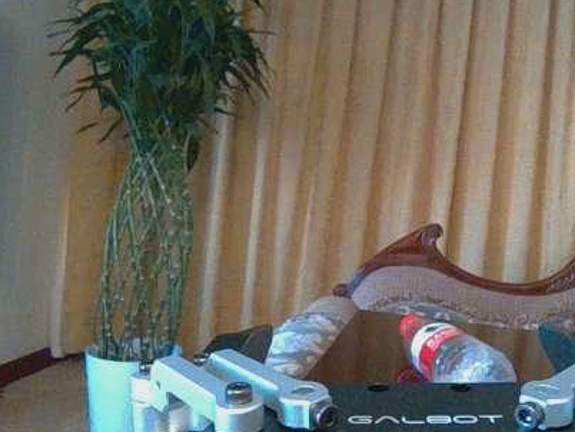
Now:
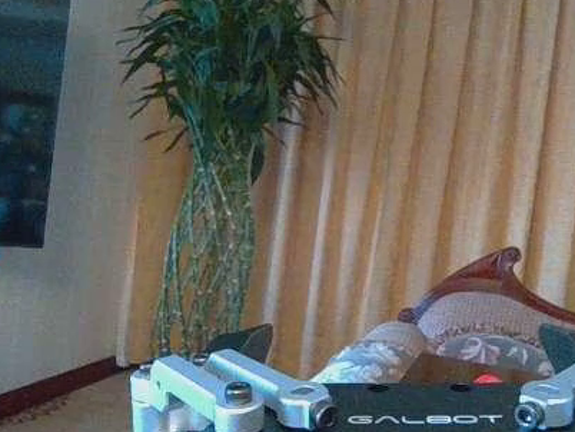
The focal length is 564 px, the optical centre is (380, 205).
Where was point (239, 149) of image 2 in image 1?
[175, 139]
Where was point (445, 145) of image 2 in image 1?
[372, 131]
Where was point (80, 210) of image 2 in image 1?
[9, 203]
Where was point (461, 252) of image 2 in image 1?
[388, 230]
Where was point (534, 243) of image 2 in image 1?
[454, 220]
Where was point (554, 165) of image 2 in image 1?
[471, 148]
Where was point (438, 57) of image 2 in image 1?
[363, 49]
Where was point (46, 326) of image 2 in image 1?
out of view
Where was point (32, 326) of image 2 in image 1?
out of view
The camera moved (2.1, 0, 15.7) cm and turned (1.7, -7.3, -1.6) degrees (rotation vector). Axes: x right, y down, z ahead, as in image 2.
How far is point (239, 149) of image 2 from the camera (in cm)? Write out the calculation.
In image 1: (175, 139)
Lens distortion: small
Without the rotation = (175, 139) rotated by (-1.7, 7.3, 1.6) degrees = (255, 154)
Disparity in x = 255 - 239 = 16 px
Pixels from centre = 255 - 380 = -125 px
Depth = (focal length * move right - pixels from centre * move ahead) / disparity = (564 * 2.1 - (-125) * 15.7) / 16 = (1184.4 - (-1962.5)) / 16 = 3146.9 / 16 = 196.7 cm
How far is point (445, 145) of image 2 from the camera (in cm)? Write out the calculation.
In image 1: (372, 131)
Lens distortion: small
Without the rotation = (372, 131) rotated by (-1.7, 7.3, 1.6) degrees = (446, 148)
Disparity in y = 148 - 145 = 3 px, too small to triangulate
Estimated depth: about 242.2 cm
